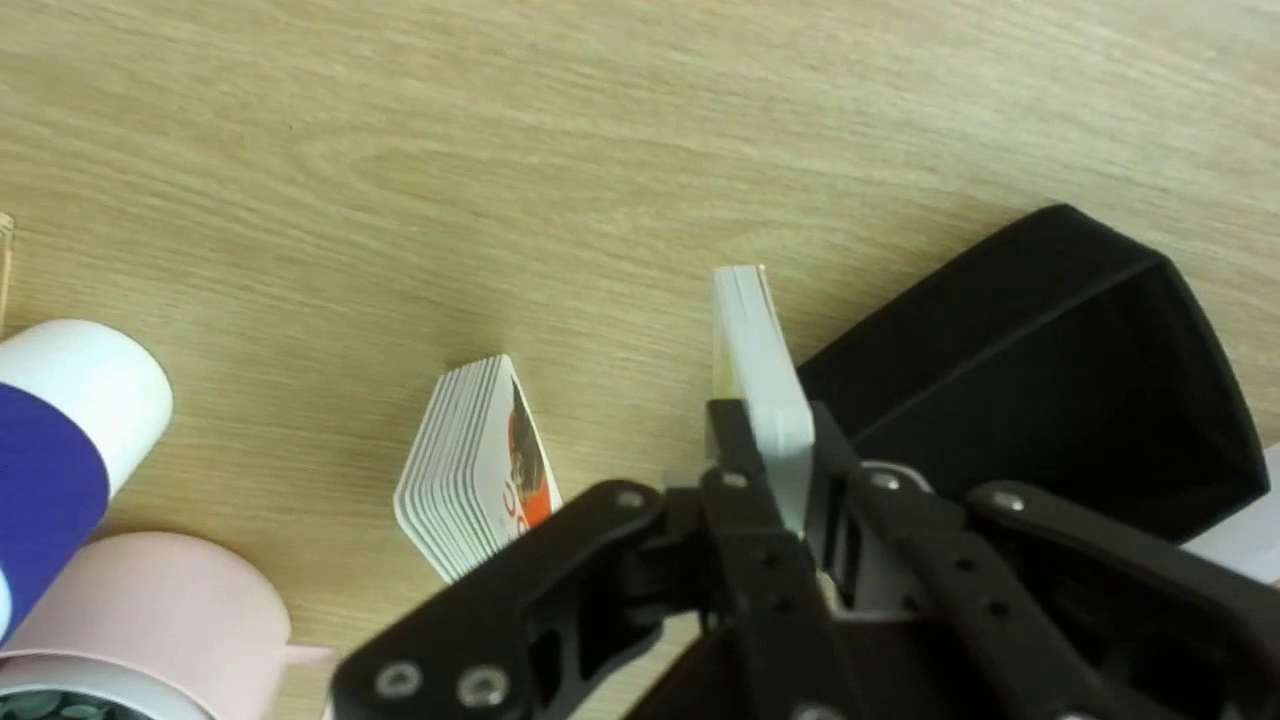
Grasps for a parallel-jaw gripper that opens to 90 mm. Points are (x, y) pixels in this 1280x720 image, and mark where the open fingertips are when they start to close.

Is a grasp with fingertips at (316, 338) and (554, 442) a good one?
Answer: No

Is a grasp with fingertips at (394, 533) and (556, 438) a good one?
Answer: Yes

